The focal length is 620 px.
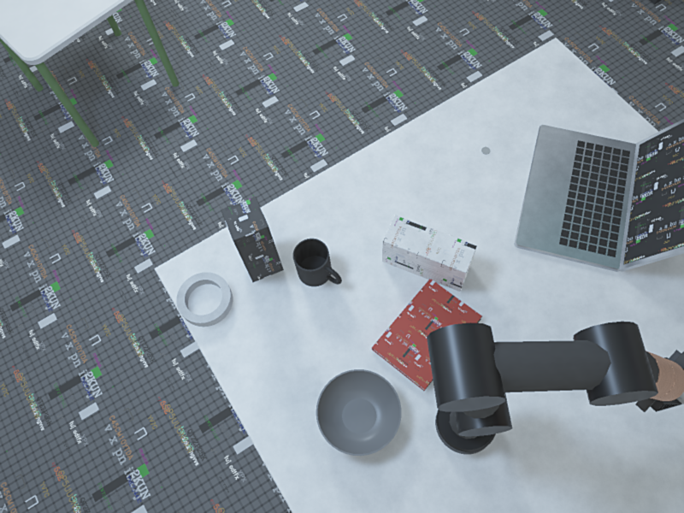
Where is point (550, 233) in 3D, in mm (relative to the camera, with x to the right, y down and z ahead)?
(426, -46, 1274)

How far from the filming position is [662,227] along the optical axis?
46.33 inches

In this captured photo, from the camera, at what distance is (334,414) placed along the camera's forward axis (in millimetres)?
1147

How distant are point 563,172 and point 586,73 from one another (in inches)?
11.50

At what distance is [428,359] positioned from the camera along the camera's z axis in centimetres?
117.3

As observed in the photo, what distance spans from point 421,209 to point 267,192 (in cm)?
95.1

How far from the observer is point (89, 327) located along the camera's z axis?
199.1cm

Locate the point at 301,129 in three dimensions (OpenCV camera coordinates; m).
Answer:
(-0.148, -0.464, 2.274)

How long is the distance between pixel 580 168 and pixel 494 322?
403mm

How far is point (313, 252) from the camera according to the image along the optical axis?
50.27 inches

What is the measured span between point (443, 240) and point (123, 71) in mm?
1774

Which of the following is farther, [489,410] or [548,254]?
[548,254]

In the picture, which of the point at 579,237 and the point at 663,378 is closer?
the point at 663,378

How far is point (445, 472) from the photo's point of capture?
1.102 m

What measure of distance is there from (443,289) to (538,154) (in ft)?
1.272

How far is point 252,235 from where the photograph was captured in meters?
1.113

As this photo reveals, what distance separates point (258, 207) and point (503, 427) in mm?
557

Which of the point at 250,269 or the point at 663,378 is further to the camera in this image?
the point at 250,269

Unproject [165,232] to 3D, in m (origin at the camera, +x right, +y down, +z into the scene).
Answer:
(-0.602, -0.080, 2.122)

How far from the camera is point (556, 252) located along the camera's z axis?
125.6cm

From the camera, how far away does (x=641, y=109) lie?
7.322 feet
